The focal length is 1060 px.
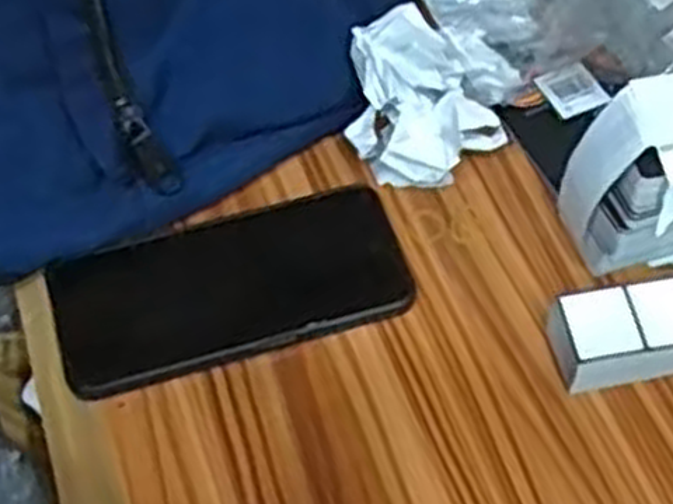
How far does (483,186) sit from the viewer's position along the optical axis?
1.875 ft

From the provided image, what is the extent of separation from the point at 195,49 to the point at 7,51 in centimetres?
12.0

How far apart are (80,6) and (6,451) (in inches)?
10.37

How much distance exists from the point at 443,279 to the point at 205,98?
0.15 meters

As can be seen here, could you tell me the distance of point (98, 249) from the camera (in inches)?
20.95

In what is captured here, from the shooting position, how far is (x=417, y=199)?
0.57m

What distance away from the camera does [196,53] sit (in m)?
0.54

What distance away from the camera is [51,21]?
590 millimetres

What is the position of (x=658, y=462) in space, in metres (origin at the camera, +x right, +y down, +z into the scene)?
(0.152, 0.100, 0.489)

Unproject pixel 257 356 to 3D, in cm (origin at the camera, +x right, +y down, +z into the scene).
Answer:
(-3.8, 5.1, 51.6)

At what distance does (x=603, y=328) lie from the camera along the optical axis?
0.48m

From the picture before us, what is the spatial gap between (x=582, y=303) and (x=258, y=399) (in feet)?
0.53

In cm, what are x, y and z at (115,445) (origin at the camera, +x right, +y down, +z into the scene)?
(-10.3, 9.1, 50.2)

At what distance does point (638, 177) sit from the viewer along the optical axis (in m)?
0.48

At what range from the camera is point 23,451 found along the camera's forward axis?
0.62 m

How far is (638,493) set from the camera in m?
0.48

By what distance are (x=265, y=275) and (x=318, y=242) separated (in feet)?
0.11

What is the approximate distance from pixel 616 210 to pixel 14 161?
0.30m
